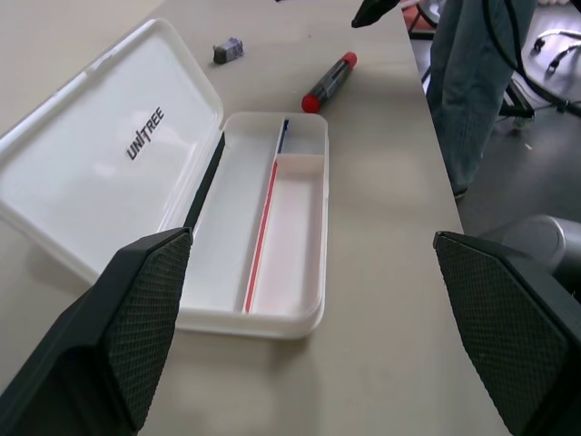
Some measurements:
| the spot at pixel 133,163 distance from lens | 205 mm. |
| the spot at pixel 290,262/the spot at pixel 174,75 farther from lens | The spot at pixel 174,75. |
| depth to the spot at pixel 211,405 | 163 mm. |
| nearest to cam (the spot at pixel 257,110|the spot at pixel 149,64) | The spot at pixel 149,64. |
| 3D dist the spot at pixel 174,75 to the spot at pixel 290,262 | 164 mm. |
